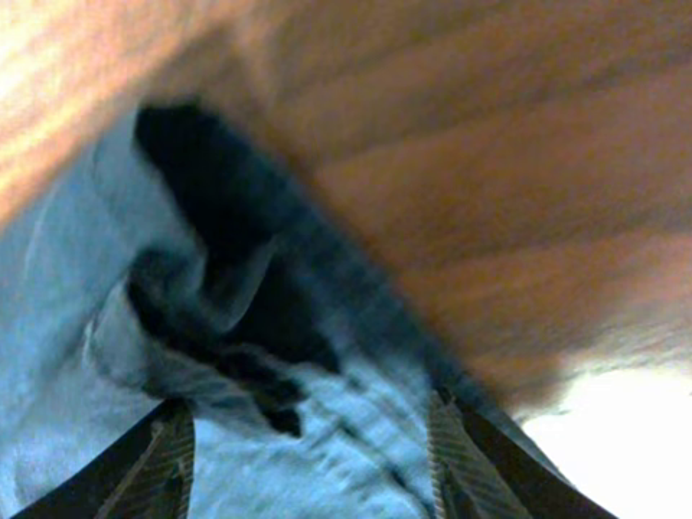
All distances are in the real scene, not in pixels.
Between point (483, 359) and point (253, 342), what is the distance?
0.167ft

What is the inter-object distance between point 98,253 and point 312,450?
0.071 m

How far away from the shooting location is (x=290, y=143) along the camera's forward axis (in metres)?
0.094

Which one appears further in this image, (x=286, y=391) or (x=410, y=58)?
(x=286, y=391)

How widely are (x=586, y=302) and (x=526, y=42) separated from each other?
0.151 ft

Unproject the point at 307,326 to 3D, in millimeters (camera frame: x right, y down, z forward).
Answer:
(-9, 15, 104)

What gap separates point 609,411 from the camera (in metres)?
0.092

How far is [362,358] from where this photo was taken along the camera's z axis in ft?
0.339

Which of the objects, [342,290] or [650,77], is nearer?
[650,77]

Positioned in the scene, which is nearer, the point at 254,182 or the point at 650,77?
the point at 650,77

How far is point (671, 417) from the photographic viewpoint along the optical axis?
0.294 ft

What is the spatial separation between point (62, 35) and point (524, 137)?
4.03 inches

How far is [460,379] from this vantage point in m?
0.099

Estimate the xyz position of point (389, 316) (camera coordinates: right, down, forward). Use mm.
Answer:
(9, 12, 99)

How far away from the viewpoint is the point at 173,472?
0.078 meters

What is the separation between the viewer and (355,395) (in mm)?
106

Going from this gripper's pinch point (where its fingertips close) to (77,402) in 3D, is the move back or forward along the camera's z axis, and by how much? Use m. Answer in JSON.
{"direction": "forward", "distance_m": 0.023}

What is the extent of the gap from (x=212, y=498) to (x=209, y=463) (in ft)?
0.045

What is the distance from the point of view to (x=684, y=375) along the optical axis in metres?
0.087

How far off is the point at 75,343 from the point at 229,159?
0.224 ft

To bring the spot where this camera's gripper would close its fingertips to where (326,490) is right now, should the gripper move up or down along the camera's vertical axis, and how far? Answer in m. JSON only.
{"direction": "down", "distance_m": 0.024}

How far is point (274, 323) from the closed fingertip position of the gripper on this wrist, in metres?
0.024

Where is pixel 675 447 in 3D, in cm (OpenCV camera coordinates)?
(6.0, 3.5, 9.1)

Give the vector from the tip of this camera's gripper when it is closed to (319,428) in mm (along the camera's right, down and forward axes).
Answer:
(2, 6, 16)

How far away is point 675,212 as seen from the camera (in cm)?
8.0
